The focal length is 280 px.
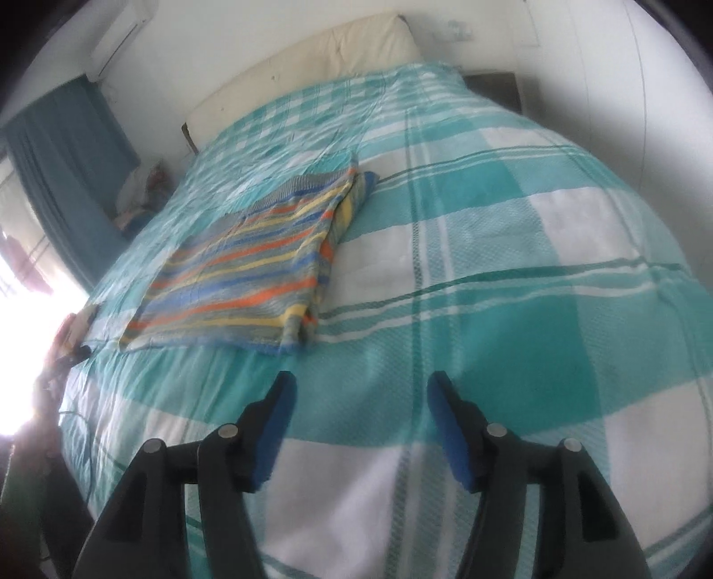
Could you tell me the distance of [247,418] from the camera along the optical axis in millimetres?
79

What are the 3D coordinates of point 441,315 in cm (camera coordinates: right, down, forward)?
(4.5, 0.5, 15.0)

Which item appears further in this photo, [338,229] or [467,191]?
[338,229]

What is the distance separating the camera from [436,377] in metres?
0.10

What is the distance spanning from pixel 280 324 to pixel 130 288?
0.59 meters

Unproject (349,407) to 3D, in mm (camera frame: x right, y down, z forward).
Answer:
(-6, 53, 136)

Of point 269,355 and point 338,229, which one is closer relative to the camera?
point 269,355

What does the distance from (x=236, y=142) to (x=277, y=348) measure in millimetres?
1579

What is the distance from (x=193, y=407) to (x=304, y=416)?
0.11 meters

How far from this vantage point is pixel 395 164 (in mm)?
293

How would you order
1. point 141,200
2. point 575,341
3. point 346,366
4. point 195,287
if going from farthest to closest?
1. point 141,200
2. point 195,287
3. point 346,366
4. point 575,341

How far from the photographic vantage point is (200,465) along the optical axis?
0.06m

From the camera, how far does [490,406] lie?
4.28 inches

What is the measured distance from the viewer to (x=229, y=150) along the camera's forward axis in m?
1.25

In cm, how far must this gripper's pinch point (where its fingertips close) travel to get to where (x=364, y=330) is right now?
4.3

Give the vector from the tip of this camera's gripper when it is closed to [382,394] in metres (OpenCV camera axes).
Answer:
(0.010, 0.009, 0.005)

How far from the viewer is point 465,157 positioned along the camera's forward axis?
243 mm

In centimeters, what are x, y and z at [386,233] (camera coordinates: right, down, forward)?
(2.1, -6.0, 22.0)

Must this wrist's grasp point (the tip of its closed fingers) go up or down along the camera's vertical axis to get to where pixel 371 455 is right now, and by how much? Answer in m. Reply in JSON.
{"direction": "down", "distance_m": 0.034}

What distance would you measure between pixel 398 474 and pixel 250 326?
15.0 cm

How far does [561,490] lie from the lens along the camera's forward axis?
0.04 m

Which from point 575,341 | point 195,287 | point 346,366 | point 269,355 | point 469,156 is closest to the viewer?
point 575,341

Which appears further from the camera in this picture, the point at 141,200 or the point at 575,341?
the point at 141,200

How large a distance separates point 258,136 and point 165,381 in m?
1.39

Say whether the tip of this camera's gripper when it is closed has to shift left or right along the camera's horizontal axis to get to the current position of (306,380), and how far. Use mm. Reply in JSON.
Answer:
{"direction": "left", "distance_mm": 34}

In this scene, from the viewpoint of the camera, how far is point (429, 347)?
0.459 feet

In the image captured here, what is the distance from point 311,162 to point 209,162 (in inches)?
53.68
